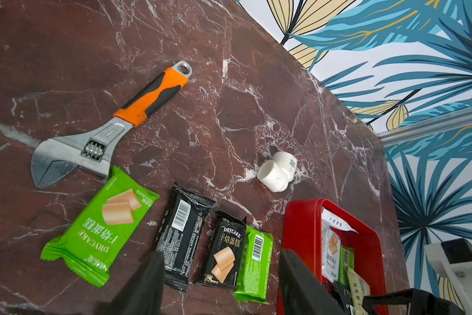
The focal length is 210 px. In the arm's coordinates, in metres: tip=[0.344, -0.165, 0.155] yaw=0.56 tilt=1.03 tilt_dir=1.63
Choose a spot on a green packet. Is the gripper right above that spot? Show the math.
Green packet: at (88, 246)
Spot straight below the gripper: (127, 244)
Offset right in the image ≈ -0.033 m
Offset up in the image ≈ 0.000 m
Image right, in the arm's axes = (cos(yaw), sin(yaw)) = (cos(0.56), sin(0.56)) = (0.847, 0.531)
Image up, in the arm's axes = (-sin(yaw), cos(yaw)) = (-0.531, 0.847)
Move = offset right × image right + offset up × image up = -0.033 × (0.847, 0.531) + 0.000 × (-0.531, 0.847) = (-0.028, -0.018) m
Goal = tip + move = (0.344, -0.165) + (-0.028, -0.018) = (0.316, -0.183) m
Length of the move = √((-0.028)² + (-0.018)²) = 0.033 m
Lined up (within 0.02 m)? 0.033 ≥ 0.02, so no
